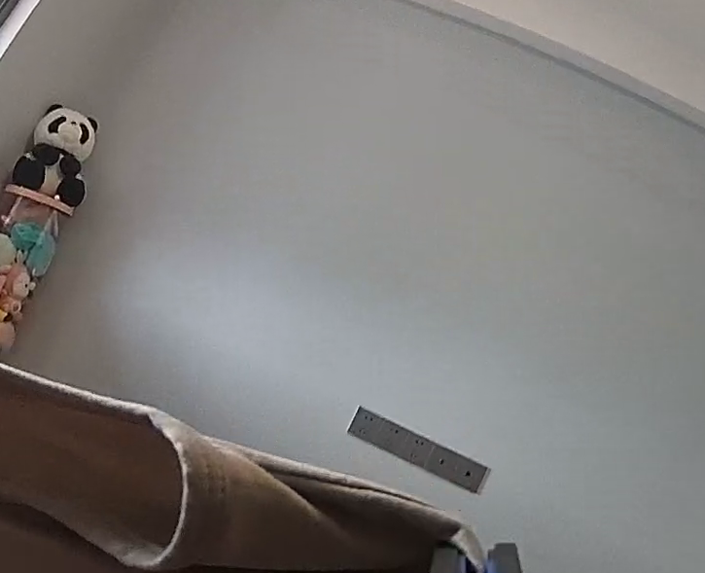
The surface at (290, 276) appears at a camera distance of 227 cm.
In the real scene, the surface at (152, 60) and the surface at (381, 188) are separated by 101 cm, point to point.
The surface at (405, 376) and the surface at (392, 381) sit about 4 cm from each other.
From the viewpoint of this photo, the surface at (405, 376) is 216 cm away.
